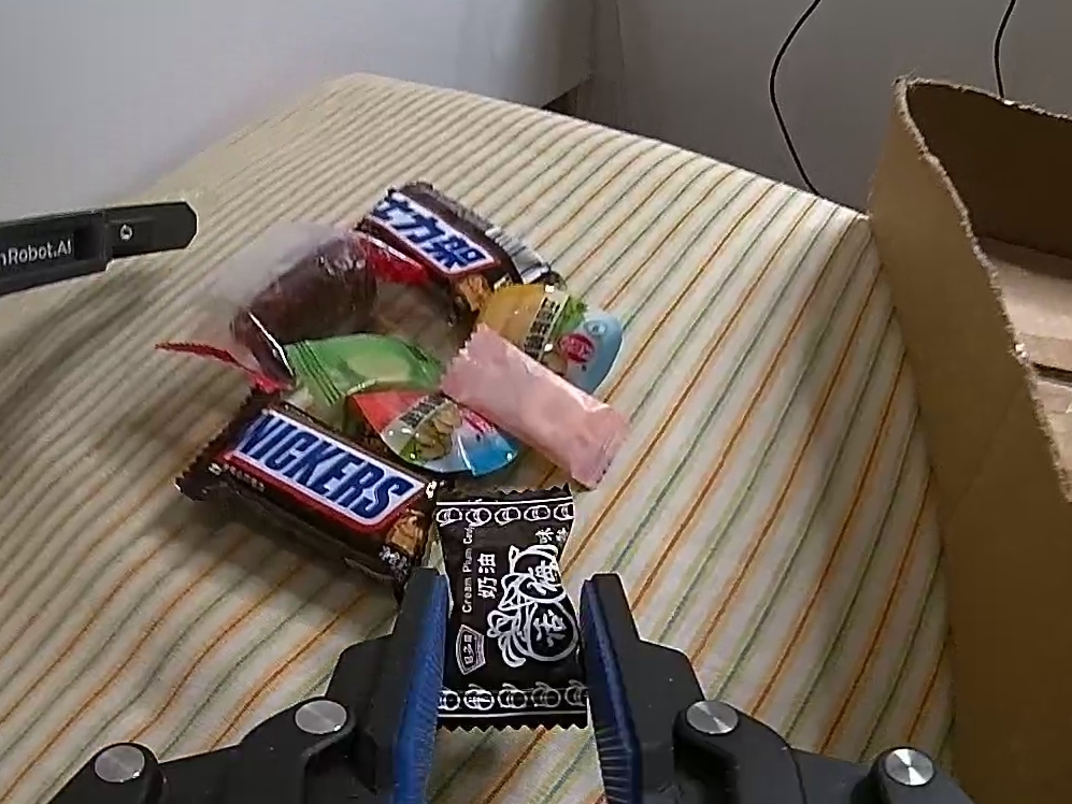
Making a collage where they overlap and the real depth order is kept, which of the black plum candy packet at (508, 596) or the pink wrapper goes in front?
the black plum candy packet

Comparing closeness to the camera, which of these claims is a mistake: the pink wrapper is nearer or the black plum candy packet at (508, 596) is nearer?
the pink wrapper is nearer

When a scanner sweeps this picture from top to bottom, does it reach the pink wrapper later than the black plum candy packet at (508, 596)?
no

